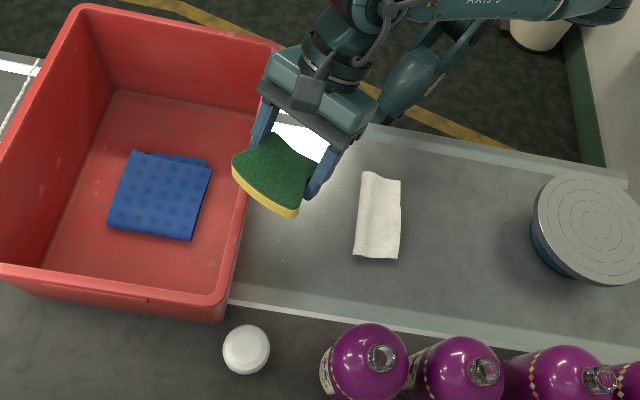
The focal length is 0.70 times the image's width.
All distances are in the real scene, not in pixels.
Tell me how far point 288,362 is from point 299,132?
0.397m

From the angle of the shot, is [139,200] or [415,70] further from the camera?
[415,70]

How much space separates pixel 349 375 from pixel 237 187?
377 mm

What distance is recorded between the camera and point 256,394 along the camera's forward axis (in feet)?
2.043

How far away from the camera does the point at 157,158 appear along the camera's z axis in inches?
29.08

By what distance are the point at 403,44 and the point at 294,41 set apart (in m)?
0.498

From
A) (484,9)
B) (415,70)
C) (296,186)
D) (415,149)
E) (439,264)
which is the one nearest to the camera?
(484,9)

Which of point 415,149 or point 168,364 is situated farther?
point 415,149

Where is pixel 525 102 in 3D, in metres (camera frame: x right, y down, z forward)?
(0.911, -0.432, 1.999)

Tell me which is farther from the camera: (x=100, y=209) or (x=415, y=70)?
(x=415, y=70)

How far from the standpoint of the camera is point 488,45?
212.3cm

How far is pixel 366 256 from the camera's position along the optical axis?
72.0 cm

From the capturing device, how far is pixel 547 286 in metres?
0.758

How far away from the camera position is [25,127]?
1.842 ft

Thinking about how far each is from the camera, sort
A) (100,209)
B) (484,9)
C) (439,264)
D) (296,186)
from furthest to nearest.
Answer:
(439,264), (100,209), (296,186), (484,9)

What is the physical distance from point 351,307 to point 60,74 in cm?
53.2

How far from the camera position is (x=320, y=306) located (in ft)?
2.260

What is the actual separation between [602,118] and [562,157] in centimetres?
20.8

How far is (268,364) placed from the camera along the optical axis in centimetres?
64.2

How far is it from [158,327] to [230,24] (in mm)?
1618

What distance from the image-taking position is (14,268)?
0.479 m

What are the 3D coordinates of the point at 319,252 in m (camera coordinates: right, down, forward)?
(-0.001, 0.085, 0.726)

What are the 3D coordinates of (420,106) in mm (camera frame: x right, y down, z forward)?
(424, -394, 1903)
